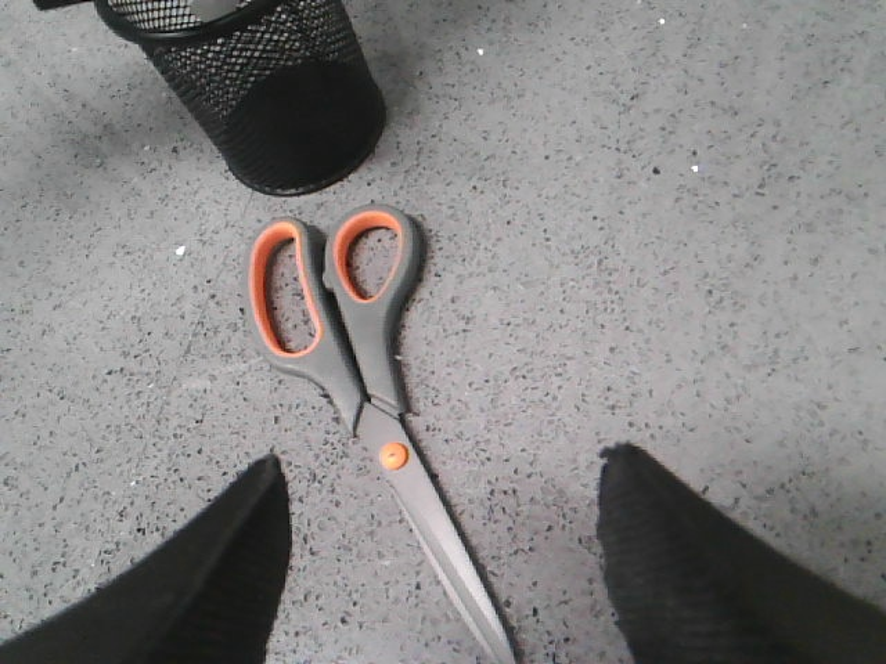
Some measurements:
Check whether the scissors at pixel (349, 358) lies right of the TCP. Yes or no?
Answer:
No.
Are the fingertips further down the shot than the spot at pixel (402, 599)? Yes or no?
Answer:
No.
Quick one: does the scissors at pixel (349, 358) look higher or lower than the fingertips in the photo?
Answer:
Higher.
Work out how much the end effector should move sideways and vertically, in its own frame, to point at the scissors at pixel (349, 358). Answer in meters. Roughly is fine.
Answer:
left: 0.04; down: 0.04
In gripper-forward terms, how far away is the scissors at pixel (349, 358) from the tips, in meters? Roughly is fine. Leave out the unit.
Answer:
0.14
